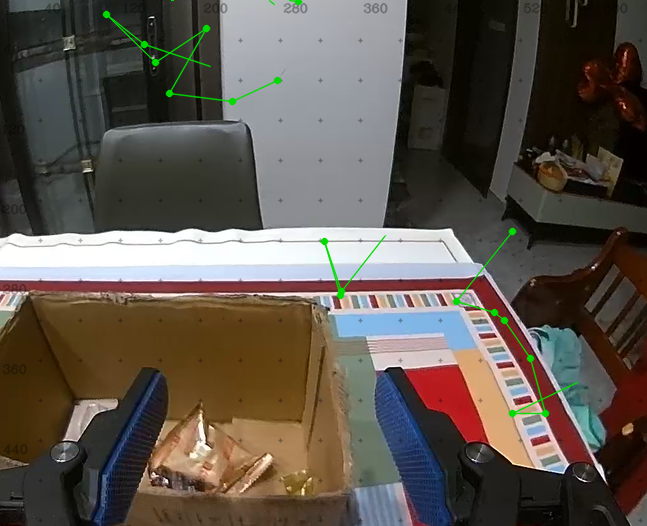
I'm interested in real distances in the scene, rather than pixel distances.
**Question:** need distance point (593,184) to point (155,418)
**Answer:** 8.4 ft

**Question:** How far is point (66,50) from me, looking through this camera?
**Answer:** 3.5 ft

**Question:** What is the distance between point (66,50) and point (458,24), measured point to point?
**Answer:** 9.5 ft

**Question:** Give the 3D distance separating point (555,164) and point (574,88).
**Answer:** 1.9 ft

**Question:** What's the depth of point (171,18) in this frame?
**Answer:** 3.5 ft

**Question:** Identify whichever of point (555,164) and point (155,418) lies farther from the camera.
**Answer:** point (555,164)

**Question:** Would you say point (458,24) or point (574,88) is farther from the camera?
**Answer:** point (458,24)

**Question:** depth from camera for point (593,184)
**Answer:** 6.4 ft

